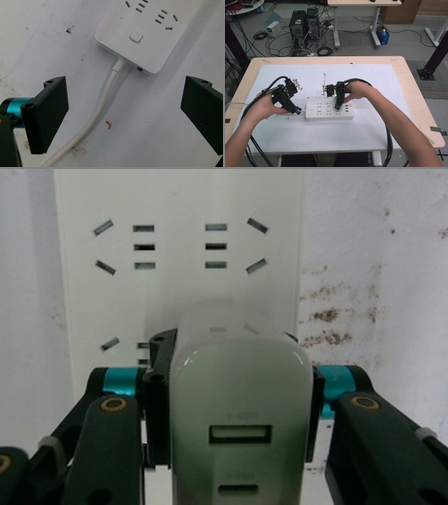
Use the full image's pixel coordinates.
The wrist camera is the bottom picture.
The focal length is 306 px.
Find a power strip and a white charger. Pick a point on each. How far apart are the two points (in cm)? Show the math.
Power strip: at (179, 259), depth ~ 10.7 cm
White charger: at (238, 406), depth ~ 6.4 cm
Offset across the image ~ 4.4 cm
Depth offset = 10.7 - 6.4 = 4.3 cm
Distance = sqrt(offset across the image**2 + depth offset**2) = sqrt(4.4**2 + 4.3**2) = 6.2 cm
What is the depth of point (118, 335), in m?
0.114
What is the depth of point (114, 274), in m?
0.109
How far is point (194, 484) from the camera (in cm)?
6.9
